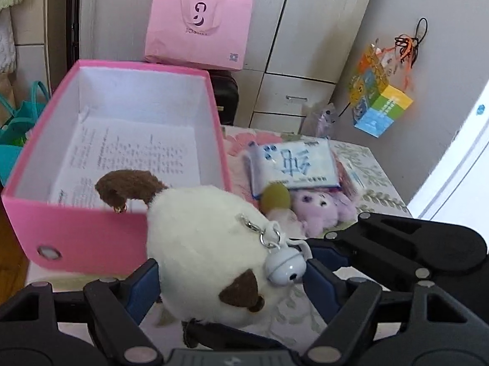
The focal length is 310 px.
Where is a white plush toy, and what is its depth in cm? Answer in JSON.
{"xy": [202, 251], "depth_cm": 14.0}
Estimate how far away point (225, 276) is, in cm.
13.5
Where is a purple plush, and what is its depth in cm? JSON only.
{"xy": [319, 205], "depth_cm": 39.8}
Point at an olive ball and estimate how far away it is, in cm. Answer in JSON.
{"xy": [275, 197], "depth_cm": 40.0}
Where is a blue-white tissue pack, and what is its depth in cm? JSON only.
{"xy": [294, 163], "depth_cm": 43.3}
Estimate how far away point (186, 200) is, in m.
0.157
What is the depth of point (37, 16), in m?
0.864
